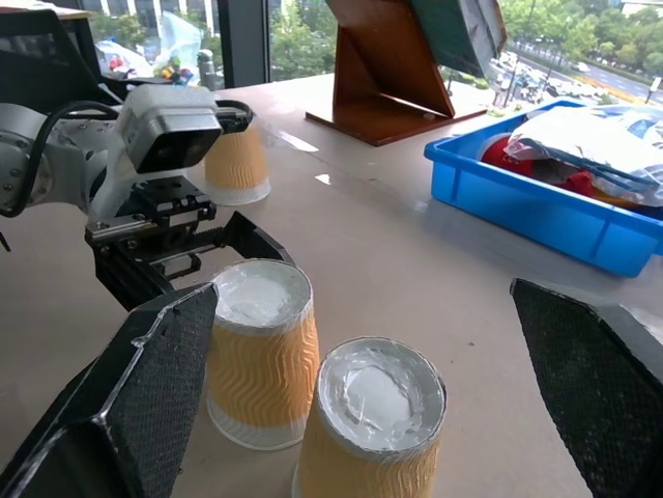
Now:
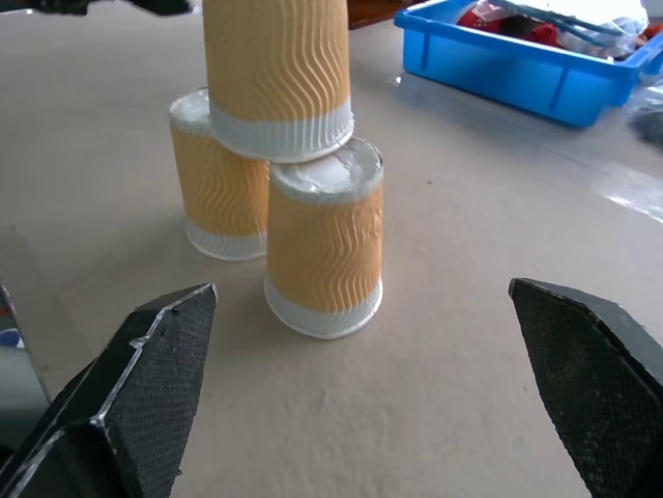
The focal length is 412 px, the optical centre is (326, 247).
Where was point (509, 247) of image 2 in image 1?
hidden
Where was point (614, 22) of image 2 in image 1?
[647, 170]
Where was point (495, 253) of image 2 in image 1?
[556, 454]
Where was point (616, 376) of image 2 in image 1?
on the gripper
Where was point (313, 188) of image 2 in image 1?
[371, 434]
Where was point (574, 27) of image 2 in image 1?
[607, 174]
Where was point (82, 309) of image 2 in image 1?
out of view
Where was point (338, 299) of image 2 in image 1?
out of view
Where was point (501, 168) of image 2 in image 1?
hidden
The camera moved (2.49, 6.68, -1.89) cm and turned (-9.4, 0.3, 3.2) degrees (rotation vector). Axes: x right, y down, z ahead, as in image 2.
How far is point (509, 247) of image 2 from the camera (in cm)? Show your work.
In image 1: hidden, so can't triangulate
Depth ≈ 26.9 cm
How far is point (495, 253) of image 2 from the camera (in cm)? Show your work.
In image 1: (556, 454)
Lens distortion: small
Without the rotation = (556, 454) rotated by (9.4, -0.3, -3.2) degrees = (548, 363)
Shift in y = 363 - 253 = 110 px
Pixels from centre = 363 - 247 = 116 px
Depth = (focal length * move down - pixels from centre * move ahead) / shift = (412 * 6.68 - 116 * (-1.89)) / 110 = (2752.16 - (-219.24)) / 110 = 2971.4 / 110 = 27.0 cm
